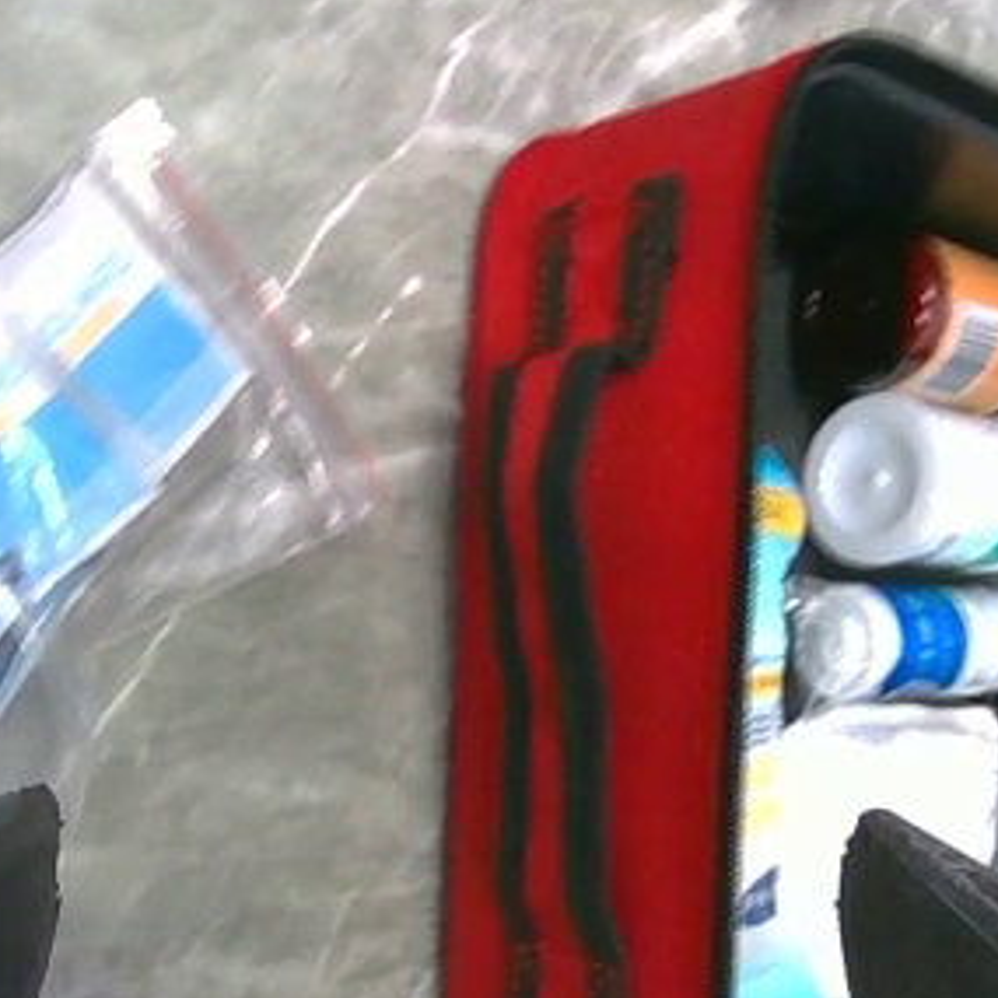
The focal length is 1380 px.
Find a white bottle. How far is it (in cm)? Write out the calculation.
Pixel: (912, 481)
Opposite edges: (944, 567), (953, 413)
Size in the image = √((953 - 944)² + (567 - 413)²) = 154 px
True size ≈ 4.1 cm
Depth = focal length × true size / size in the image = 1380 × 4.1 / 154 = 36.7 cm
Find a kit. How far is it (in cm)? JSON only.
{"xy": [656, 236], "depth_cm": 26.6}
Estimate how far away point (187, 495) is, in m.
0.265
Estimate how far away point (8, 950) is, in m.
0.133
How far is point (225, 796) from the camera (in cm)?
28.7
